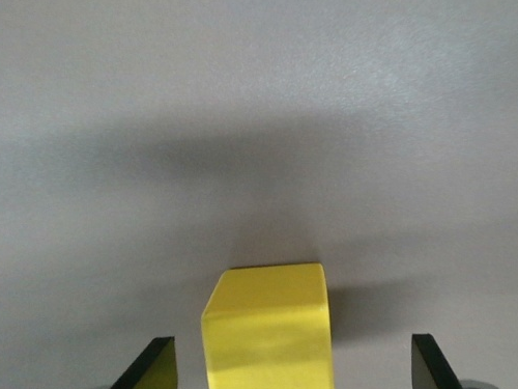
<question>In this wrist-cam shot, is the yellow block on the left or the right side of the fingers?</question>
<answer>Left</answer>
